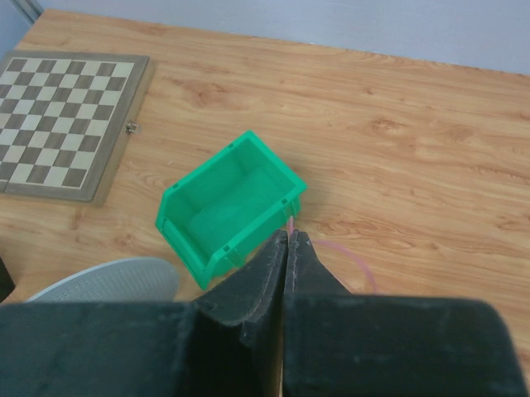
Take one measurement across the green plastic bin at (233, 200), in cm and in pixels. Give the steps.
True size ≈ 18.4 cm
Edge pixels: (174, 249), (287, 167)
Size in pixels = √((287 − 174)² + (249 − 167)²) = 140 px
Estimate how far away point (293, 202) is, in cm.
44.8
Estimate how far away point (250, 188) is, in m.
0.532
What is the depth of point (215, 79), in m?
0.632
